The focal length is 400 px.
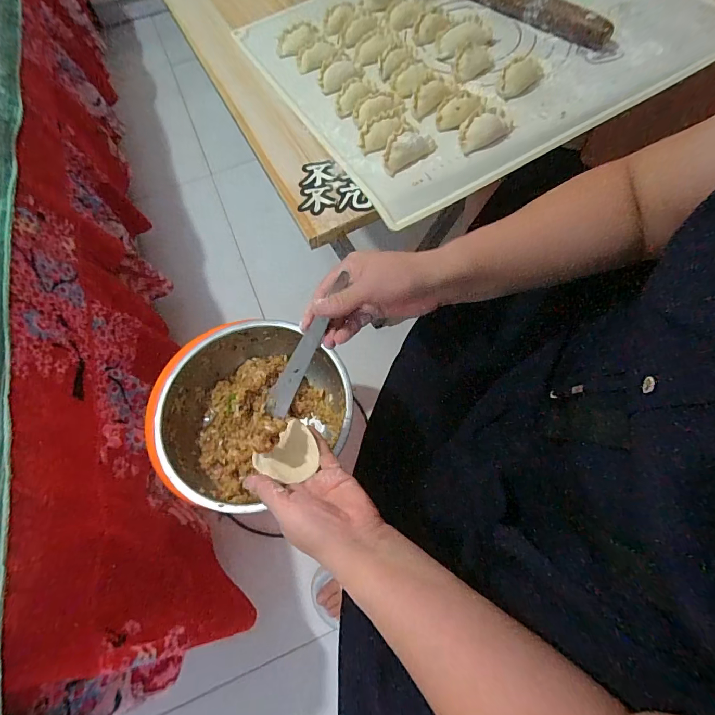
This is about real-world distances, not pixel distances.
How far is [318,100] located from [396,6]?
0.567 feet

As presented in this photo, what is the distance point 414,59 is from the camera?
444 millimetres

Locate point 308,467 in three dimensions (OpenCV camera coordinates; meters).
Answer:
(-0.046, 0.105, 0.377)

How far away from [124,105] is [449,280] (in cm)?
147.2

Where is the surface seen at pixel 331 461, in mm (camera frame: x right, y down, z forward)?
(-25, 99, 373)

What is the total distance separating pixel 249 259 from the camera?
103.3 centimetres

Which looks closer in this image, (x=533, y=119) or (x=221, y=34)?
(x=533, y=119)

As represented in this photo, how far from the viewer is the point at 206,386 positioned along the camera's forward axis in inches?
20.92

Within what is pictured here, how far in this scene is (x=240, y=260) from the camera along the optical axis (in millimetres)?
1081

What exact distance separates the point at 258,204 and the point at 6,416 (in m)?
0.80

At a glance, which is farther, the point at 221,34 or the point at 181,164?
the point at 181,164

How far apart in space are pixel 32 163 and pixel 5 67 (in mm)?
215

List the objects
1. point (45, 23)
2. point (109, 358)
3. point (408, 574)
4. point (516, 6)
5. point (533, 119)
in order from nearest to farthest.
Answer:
point (408, 574), point (533, 119), point (516, 6), point (109, 358), point (45, 23)

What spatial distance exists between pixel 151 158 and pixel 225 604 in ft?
4.43

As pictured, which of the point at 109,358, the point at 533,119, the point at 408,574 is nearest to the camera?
the point at 408,574

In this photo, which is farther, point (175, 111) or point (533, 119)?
point (175, 111)

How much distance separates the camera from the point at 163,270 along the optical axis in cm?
99.1

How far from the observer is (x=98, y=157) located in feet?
2.90

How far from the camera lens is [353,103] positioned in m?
0.43

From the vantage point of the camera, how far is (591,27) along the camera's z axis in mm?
435

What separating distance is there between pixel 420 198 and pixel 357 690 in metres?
0.46

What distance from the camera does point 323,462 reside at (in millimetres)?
374

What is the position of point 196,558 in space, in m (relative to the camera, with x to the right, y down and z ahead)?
(-0.245, 0.307, 0.603)
